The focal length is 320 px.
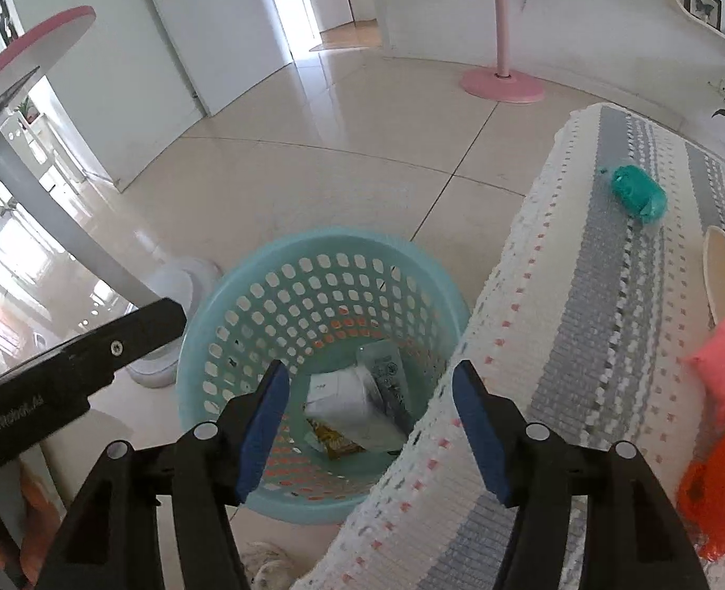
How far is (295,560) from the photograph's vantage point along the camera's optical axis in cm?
41.1

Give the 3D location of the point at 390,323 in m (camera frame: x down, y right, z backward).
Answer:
(0.036, 0.034, -0.402)

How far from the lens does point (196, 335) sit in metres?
0.29

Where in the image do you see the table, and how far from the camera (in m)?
(585, 342), 0.151 m

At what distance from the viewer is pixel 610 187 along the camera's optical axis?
19.6 cm

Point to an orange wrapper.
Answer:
(332,442)

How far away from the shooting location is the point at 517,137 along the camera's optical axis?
0.86 meters

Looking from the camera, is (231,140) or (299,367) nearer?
(299,367)

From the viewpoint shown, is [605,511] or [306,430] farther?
[306,430]

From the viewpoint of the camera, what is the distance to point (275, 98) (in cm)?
139.1

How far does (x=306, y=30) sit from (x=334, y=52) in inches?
15.48

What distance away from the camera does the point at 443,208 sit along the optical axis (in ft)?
2.47

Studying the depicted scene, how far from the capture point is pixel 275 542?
1.426ft

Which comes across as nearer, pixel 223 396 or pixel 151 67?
pixel 223 396

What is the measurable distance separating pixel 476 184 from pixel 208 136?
1.30 m

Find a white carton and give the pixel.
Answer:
[343, 400]

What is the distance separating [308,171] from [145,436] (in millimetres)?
878

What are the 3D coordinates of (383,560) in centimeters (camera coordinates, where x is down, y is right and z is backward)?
(12.7, 0.9, -11.7)

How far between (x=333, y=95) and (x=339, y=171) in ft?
2.09

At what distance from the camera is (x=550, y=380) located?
14.6 centimetres
